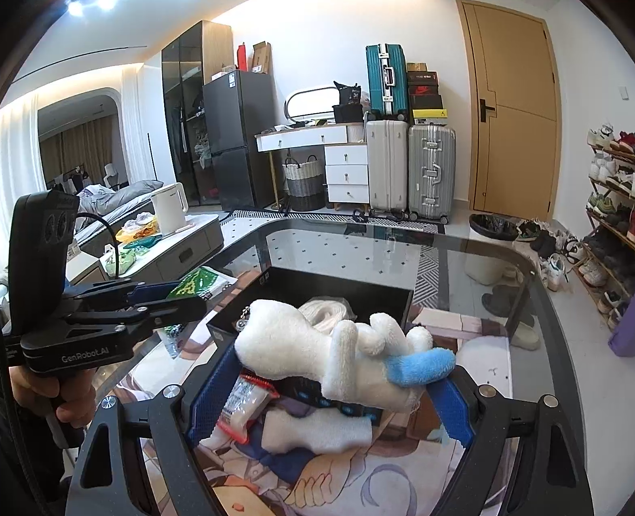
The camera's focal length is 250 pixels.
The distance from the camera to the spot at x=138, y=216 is 44.2 in.
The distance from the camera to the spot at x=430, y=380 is 3.0 in.
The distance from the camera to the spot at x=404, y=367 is 3.2 in.
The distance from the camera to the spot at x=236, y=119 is 76.6 in.
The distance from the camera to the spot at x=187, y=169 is 101.1 in.
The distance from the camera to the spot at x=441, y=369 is 2.9 in.
